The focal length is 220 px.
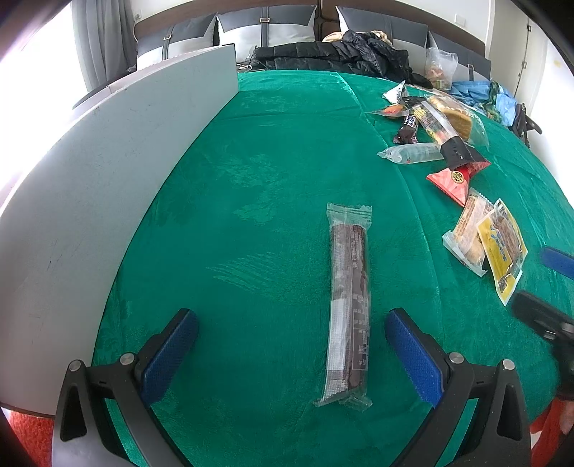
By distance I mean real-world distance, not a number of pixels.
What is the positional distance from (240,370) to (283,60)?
1.042 m

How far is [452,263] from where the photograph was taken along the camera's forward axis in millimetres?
128

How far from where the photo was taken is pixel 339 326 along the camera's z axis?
9.5 centimetres

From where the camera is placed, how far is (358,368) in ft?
0.271

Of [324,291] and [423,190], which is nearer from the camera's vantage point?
[324,291]

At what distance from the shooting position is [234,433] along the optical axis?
0.255 feet

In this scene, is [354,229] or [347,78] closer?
[354,229]

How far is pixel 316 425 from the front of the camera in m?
0.081

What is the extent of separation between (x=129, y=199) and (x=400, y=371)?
21.2 cm

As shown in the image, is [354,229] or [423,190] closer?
[354,229]

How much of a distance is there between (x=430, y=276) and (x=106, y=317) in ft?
0.724

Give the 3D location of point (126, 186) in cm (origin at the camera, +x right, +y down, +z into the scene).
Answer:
(-12.2, -4.4, 12.8)

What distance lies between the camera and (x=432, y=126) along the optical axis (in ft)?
0.639

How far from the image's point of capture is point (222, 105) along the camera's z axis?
27.3cm

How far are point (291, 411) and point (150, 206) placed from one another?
184 millimetres

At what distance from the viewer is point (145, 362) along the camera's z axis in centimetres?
6.0

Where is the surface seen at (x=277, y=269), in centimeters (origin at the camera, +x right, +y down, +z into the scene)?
(-0.7, 1.3, 13.0)
